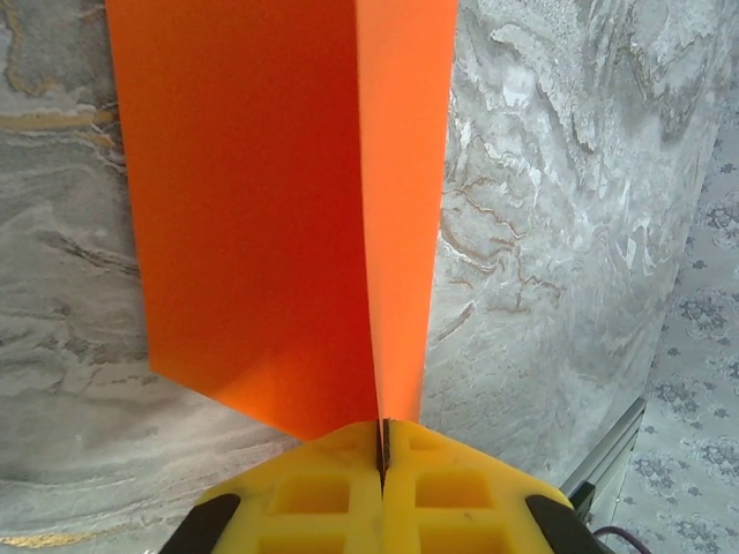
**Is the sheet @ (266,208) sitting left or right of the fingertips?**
left

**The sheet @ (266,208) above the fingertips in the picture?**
yes

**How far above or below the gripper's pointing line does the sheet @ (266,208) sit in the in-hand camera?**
0.050 m up

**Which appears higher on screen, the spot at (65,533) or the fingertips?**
the fingertips

